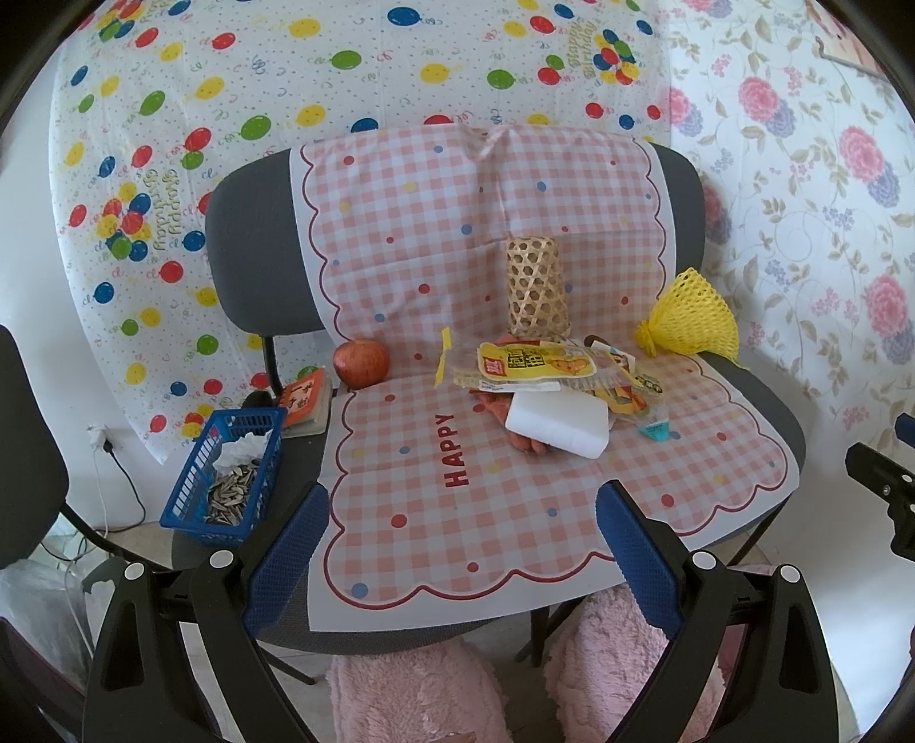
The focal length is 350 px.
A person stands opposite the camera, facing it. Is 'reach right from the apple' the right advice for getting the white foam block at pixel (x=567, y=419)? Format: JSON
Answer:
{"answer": "no"}
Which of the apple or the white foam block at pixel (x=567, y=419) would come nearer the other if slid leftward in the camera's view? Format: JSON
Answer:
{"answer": "the white foam block"}
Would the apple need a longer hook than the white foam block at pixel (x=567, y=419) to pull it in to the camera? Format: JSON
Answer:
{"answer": "yes"}
